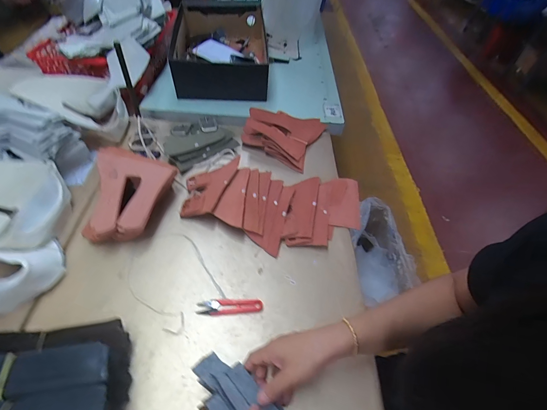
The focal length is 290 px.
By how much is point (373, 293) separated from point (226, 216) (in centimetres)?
48.5

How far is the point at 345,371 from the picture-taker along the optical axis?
41.5cm

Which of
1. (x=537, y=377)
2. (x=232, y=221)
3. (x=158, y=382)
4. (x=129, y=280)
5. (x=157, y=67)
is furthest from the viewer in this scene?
(x=157, y=67)

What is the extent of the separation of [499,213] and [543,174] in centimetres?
41.1

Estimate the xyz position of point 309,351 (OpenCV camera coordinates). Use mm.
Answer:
(44, 179, 355)

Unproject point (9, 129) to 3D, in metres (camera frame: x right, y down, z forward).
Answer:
(-0.489, -0.140, 0.539)

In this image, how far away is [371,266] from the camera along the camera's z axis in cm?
88.8

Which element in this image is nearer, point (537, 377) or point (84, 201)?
point (537, 377)

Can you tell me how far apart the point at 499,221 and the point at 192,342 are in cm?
161.3

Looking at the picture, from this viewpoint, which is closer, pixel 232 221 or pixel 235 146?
pixel 232 221

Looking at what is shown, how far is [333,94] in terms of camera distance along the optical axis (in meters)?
0.85

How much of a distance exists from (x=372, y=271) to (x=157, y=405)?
2.187 feet

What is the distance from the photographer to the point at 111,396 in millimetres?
360

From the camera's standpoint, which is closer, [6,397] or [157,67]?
[6,397]

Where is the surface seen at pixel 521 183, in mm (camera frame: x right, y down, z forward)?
(1358, -118, 1590)

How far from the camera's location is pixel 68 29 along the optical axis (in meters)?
0.84

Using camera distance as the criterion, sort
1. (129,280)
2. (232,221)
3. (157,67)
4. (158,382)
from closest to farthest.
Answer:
1. (158,382)
2. (129,280)
3. (232,221)
4. (157,67)

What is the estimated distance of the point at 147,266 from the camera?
1.646 feet

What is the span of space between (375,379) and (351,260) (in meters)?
0.19

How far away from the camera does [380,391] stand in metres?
0.40

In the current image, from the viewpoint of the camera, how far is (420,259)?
54.88 inches

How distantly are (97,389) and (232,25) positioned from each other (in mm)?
972

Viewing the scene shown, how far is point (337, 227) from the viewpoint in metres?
0.58
